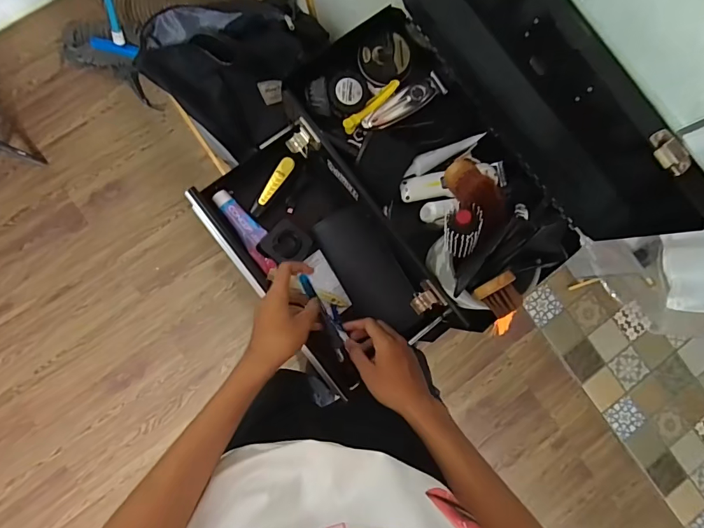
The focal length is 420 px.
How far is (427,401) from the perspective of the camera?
1.678 feet

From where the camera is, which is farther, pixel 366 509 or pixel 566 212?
pixel 566 212

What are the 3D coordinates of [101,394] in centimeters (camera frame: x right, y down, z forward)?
(-85.9, 44.8, 143.3)

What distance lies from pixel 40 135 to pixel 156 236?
0.589 m

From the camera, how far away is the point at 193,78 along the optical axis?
3.066 ft

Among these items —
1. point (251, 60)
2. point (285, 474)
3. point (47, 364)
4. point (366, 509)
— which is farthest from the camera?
point (47, 364)

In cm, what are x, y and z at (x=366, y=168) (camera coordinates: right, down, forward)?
(2.2, -14.1, 61.7)

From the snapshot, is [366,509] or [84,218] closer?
[366,509]

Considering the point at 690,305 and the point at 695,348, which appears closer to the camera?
the point at 690,305

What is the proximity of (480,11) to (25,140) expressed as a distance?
1644mm

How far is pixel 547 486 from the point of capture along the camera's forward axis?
152.1cm

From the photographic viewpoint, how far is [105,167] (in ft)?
4.983

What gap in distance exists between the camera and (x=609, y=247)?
114.0 cm

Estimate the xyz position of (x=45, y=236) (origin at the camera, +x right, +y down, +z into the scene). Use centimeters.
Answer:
(-108.8, -9.8, 148.4)

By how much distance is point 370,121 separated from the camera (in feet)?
2.093

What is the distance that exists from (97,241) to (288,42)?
1.072m

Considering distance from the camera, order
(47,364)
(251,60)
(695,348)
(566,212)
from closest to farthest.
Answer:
(566,212), (251,60), (47,364), (695,348)

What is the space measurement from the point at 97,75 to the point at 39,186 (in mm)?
455

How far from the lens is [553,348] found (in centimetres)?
154.0

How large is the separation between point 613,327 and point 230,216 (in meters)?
1.475

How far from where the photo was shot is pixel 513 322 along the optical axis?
5.070ft

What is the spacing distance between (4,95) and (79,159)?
34.0 cm

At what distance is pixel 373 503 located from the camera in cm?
35.7
